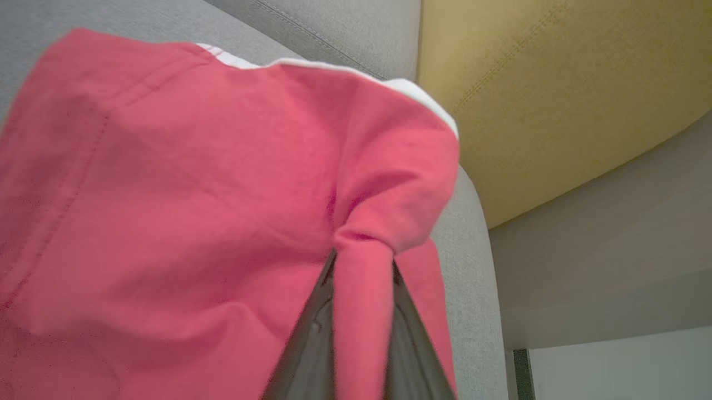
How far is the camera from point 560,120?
0.372 m

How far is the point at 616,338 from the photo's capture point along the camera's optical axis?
53.9cm

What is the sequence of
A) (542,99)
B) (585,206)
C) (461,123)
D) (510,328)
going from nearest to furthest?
1. (542,99)
2. (461,123)
3. (585,206)
4. (510,328)

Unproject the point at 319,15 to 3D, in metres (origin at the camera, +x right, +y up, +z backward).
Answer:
(-0.054, 0.300, -0.391)

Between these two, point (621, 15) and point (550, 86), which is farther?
point (550, 86)

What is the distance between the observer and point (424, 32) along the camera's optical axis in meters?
0.569

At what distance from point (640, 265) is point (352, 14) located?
0.576m

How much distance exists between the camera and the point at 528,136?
40.1 centimetres

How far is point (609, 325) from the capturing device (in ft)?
1.606

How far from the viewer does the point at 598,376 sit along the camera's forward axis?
55.1 cm

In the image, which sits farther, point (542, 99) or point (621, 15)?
point (542, 99)

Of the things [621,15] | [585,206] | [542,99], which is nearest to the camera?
[621,15]

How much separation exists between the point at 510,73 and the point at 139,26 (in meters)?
0.394

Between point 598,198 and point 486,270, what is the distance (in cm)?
31.7

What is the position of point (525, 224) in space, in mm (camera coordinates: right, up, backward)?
(346, -3, -555)

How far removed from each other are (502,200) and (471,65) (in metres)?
0.254

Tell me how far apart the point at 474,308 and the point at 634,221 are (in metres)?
0.345

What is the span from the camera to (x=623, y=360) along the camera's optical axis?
1.723 ft

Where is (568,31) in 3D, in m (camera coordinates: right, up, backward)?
(0.240, 0.216, -0.297)

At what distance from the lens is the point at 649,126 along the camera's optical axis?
0.358m

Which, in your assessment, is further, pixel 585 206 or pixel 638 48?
pixel 585 206

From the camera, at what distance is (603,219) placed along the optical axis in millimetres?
436

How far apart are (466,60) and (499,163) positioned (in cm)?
16.8
